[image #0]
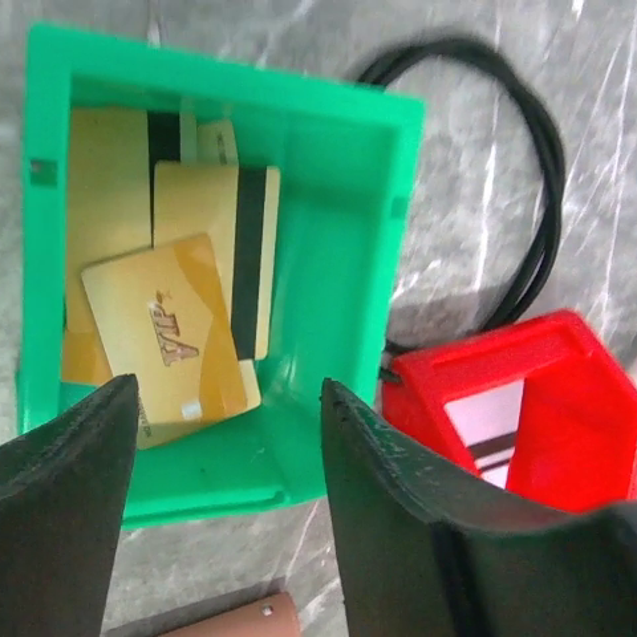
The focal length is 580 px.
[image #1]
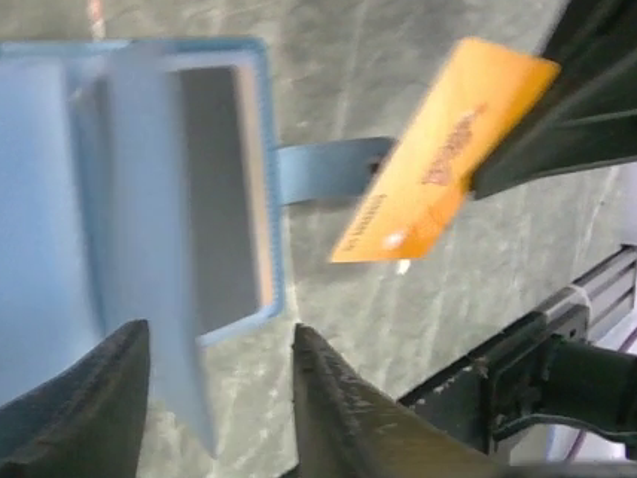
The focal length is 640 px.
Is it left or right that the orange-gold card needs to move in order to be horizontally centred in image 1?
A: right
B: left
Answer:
B
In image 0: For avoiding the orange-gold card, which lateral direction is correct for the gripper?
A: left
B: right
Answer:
B
